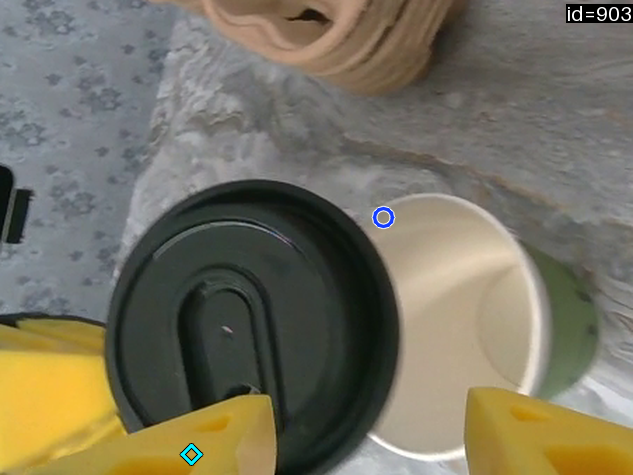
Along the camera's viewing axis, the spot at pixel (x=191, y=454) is 2.9in out.
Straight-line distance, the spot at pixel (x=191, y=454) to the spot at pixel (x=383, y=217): 5.6in.
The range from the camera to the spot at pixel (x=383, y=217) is 8.0in.
